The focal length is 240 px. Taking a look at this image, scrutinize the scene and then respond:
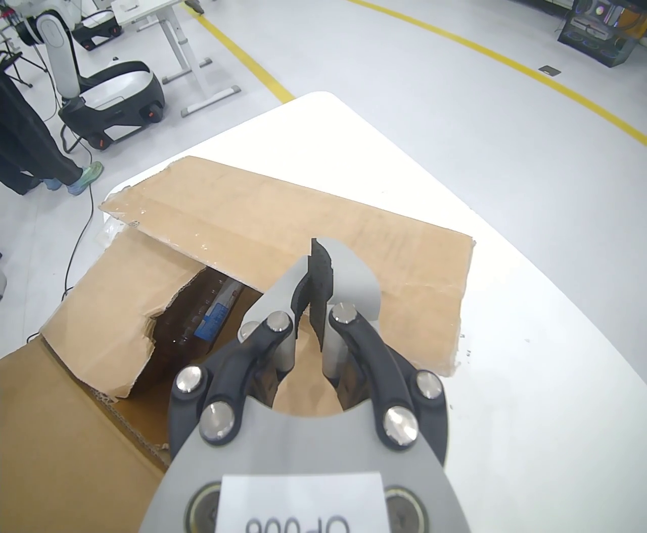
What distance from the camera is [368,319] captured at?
9.6cm

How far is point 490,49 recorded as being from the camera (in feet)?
5.167

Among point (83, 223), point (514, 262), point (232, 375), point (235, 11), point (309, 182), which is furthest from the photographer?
point (235, 11)

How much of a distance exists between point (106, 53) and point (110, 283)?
175.28 inches

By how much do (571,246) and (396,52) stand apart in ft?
5.748

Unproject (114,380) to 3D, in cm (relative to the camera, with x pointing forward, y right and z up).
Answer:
(16.9, -14.1, -8.7)

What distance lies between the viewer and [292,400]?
28.5 cm

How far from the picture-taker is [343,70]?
66.59 inches

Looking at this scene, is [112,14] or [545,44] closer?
[545,44]

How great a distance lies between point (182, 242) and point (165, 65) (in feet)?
10.051

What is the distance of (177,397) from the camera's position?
6.6cm

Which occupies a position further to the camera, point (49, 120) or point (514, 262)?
point (49, 120)

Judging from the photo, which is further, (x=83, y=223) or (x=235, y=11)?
(x=235, y=11)

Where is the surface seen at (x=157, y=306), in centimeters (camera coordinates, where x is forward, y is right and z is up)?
(18.8, -12.0, -3.7)

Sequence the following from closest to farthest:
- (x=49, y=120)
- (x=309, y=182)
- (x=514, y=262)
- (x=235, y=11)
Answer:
(x=514, y=262) < (x=309, y=182) < (x=49, y=120) < (x=235, y=11)

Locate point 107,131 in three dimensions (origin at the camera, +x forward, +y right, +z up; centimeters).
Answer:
(165.4, -144.2, 91.3)

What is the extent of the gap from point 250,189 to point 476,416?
0.339 meters

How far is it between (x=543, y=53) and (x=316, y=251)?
8.578 ft

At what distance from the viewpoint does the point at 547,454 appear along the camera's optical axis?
223 mm

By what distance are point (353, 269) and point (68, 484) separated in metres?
0.230

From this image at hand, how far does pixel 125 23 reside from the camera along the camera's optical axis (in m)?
1.200

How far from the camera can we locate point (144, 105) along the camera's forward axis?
1619 millimetres

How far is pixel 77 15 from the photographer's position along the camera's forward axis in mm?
2713
